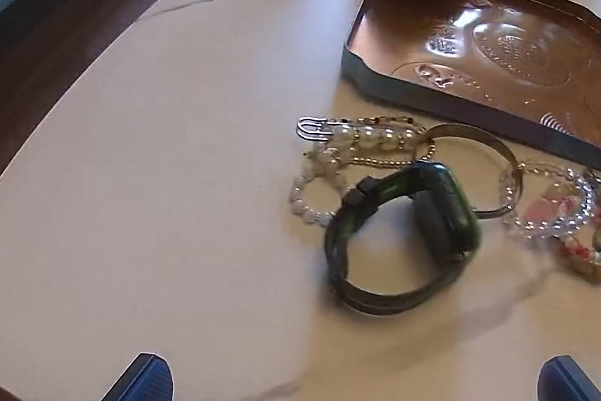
Width-wise, the dark watch comes in at 2.6 inches.
Looking at the copper tray and the dark watch, the one further back is the copper tray.
